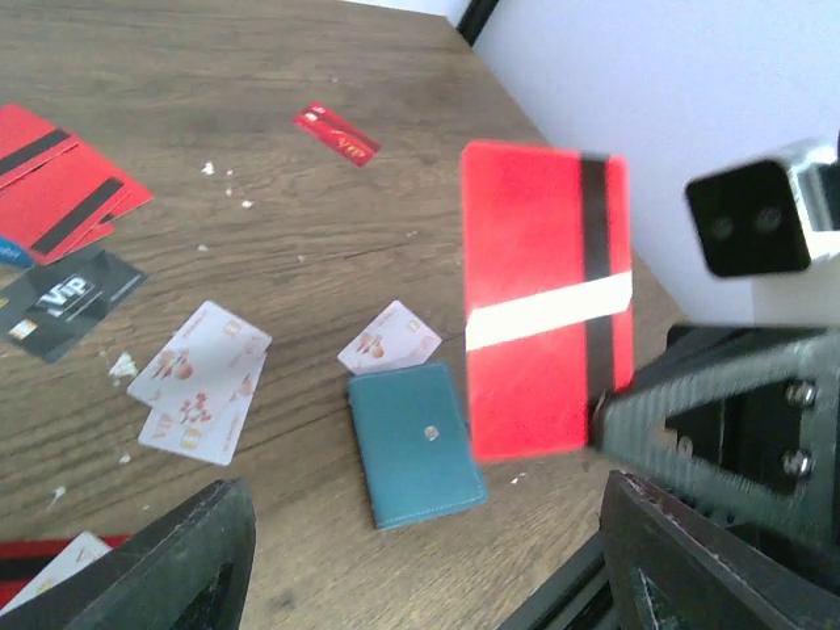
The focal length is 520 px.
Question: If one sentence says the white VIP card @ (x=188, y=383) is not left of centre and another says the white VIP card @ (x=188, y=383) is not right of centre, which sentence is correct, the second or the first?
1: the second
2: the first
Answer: 1: the second

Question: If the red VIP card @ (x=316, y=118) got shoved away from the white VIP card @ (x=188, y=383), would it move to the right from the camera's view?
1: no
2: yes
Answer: 2: yes

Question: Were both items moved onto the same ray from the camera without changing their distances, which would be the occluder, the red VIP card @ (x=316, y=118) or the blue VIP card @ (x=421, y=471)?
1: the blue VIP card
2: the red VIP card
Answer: 1: the blue VIP card

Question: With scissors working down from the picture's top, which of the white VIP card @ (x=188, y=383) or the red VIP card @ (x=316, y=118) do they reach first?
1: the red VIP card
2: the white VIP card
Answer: 1: the red VIP card

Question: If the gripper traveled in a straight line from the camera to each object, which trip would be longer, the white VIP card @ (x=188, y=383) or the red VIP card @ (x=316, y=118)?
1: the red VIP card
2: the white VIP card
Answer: 1: the red VIP card

